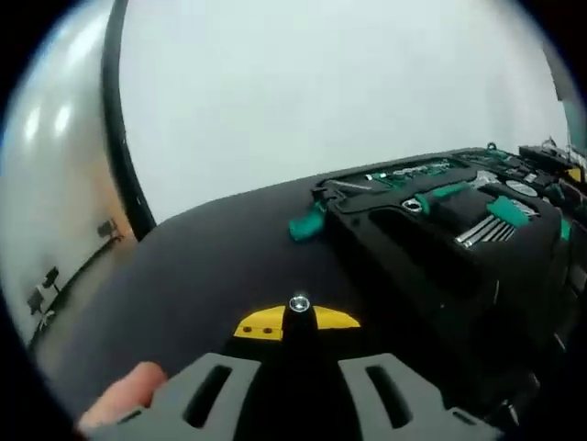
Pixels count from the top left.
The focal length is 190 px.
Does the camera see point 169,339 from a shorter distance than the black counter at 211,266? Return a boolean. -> True
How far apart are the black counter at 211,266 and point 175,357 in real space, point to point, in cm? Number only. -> 11.2
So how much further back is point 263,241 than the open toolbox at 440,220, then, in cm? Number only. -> 10.1
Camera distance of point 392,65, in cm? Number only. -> 37.0
